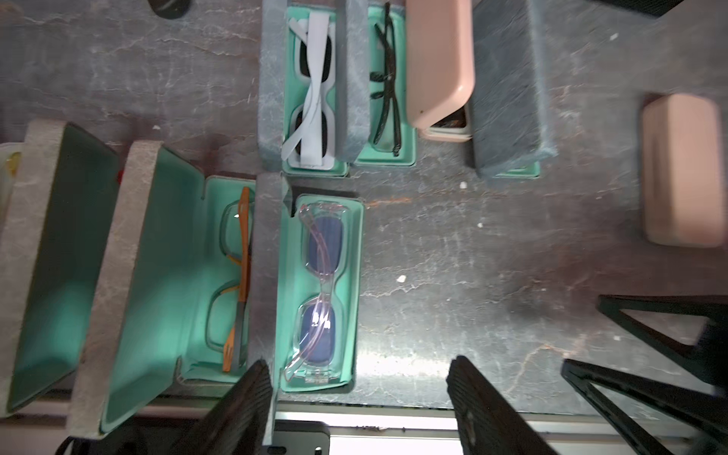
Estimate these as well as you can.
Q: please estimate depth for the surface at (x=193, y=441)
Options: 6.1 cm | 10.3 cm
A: 6.1 cm
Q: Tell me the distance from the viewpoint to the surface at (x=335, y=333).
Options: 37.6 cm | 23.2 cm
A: 23.2 cm
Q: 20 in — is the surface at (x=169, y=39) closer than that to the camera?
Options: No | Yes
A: Yes
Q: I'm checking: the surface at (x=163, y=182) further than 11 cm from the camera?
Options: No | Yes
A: Yes
